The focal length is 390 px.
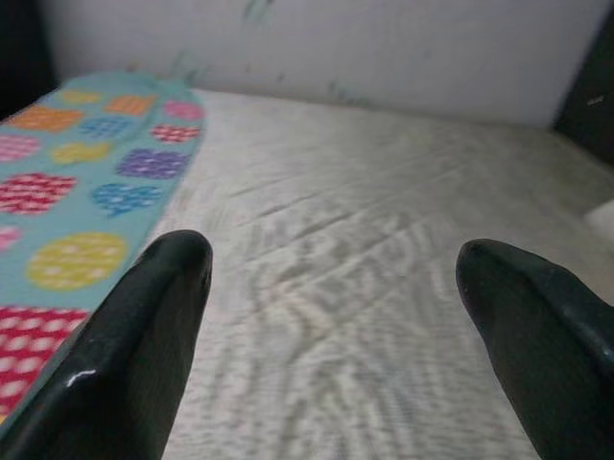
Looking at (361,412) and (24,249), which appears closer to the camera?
(361,412)

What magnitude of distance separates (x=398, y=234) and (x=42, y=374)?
760 millimetres

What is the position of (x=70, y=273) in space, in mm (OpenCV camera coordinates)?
(-366, 65, 584)

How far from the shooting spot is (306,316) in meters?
0.575

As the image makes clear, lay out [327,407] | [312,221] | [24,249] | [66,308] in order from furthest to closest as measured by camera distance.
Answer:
[312,221] → [24,249] → [66,308] → [327,407]

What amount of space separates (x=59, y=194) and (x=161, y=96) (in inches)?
23.64

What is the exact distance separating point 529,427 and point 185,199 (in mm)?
783

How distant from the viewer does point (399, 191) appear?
3.091 ft

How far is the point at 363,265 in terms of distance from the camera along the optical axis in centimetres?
68.8

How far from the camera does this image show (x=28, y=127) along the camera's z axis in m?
0.942

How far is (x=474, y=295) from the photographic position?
9.5cm

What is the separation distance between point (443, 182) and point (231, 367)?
75.3 centimetres

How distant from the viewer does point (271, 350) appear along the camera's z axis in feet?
1.705

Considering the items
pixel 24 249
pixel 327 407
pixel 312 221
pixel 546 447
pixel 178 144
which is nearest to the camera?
pixel 546 447

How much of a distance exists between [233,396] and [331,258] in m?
0.305

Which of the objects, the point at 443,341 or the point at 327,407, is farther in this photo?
the point at 443,341

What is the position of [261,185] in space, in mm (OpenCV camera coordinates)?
(-114, -101, 877)

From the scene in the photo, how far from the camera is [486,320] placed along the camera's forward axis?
0.292 feet

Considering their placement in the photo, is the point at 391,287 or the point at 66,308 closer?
the point at 66,308

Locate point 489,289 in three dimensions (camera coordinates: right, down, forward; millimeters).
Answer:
(40, 14, 88)

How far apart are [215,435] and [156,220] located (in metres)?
0.426

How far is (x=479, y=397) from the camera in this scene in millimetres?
498

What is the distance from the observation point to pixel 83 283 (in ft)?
1.876
